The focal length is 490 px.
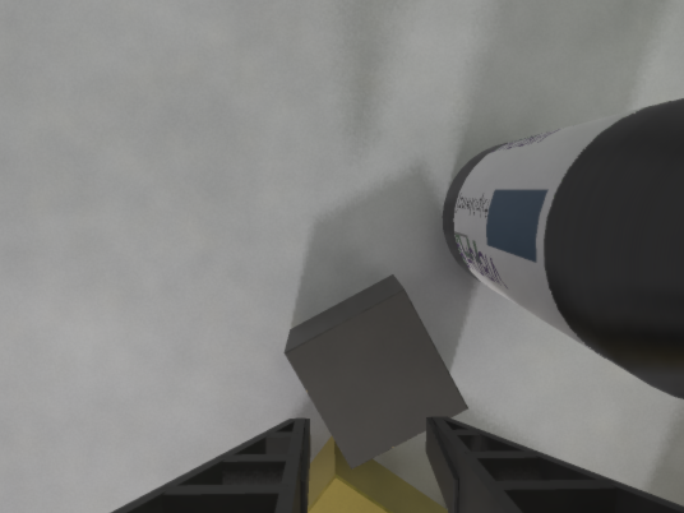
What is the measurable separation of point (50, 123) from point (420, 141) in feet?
0.386

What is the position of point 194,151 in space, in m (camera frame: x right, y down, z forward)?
(-0.047, -0.034, 0.156)

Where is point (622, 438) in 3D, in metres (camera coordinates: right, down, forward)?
(0.097, 0.063, 0.174)

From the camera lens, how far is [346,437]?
0.474 ft

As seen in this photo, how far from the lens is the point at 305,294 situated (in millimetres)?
163

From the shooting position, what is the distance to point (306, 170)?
15.8 cm

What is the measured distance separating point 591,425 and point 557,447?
0.014 m

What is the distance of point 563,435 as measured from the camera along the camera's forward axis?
173mm

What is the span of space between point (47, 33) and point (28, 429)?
13.0cm

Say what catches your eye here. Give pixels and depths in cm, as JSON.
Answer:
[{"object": "block", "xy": [373, 371], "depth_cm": 14.2}, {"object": "bottle", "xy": [620, 237], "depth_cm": 6.8}]

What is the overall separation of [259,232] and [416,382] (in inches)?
2.66

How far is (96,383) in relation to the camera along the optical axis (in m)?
0.165

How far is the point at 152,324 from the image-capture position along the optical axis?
6.42 inches

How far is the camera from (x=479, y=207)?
123 millimetres

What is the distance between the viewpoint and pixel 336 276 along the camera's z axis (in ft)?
0.534
